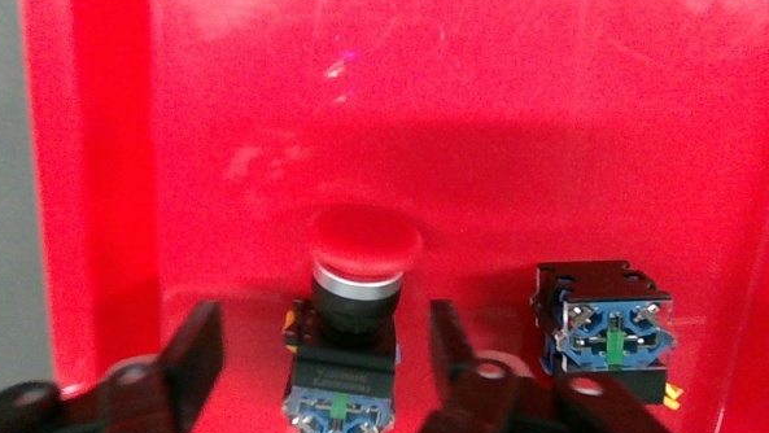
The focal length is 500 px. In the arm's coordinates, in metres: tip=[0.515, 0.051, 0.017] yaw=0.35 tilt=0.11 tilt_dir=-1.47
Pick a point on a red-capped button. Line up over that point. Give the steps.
Red-capped button: pixel (352, 331)
Going straight down, the gripper lands at: (326, 344)
Gap right in the image ≈ 0.008 m
Gap up in the image ≈ 0.005 m
Image right, in the arm's axes = (cos(yaw), sin(yaw)) = (cos(0.35), sin(0.35)) = (0.939, 0.343)
Image up, in the arm's axes = (-sin(yaw), cos(yaw)) = (-0.343, 0.939)
Move = gap right × image right + gap up × image up = 0.008 × (0.939, 0.343) + 0.005 × (-0.343, 0.939) = (0.006, 0.007) m
New position = tip + move = (0.515, 0.051) + (0.006, 0.007) = (0.521, 0.058) m
Length of the move = √(0.006² + 0.007²) = 0.009 m
Lined up before the move (within 0.02 m)? 0.009 < 0.02, so yes
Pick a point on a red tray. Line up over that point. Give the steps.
Red tray: pixel (82, 97)
Going straight down, the gripper lands at: (326, 344)
Gap right in the image ≈ -0.070 m
Gap up in the image ≈ 0.082 m
Image right, in the arm's axes = (cos(yaw), sin(yaw)) = (cos(0.35), sin(0.35)) = (0.939, 0.343)
Image up, in the arm's axes = (-sin(yaw), cos(yaw)) = (-0.343, 0.939)
Move = gap right × image right + gap up × image up = -0.070 × (0.939, 0.343) + 0.082 × (-0.343, 0.939) = (-0.094, 0.053) m
New position = tip + move = (0.515, 0.051) + (-0.094, 0.053) = (0.421, 0.104) m
Length of the move = √((-0.094)² + 0.053²) = 0.108 m
Lined up before the move (within 0.02 m)? 0.108 ≥ 0.02, so no
